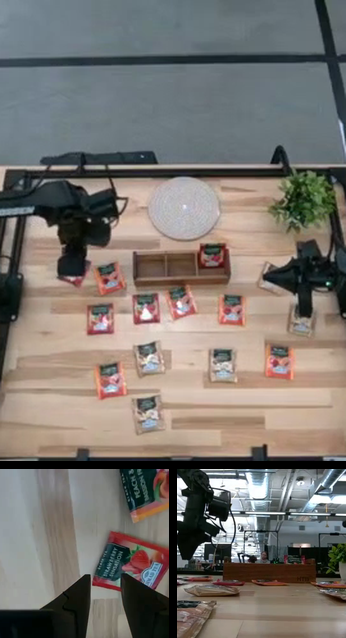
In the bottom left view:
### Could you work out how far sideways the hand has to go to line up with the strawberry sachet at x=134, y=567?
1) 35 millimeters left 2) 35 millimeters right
2

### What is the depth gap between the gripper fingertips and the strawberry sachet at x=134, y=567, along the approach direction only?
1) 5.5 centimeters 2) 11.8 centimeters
1

